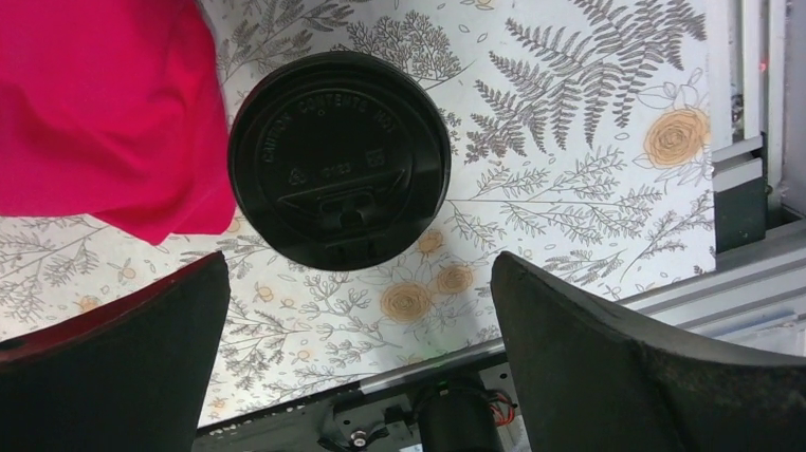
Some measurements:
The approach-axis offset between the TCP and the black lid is 4.3 centimeters.
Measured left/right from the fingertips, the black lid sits 0.7 centimeters left.
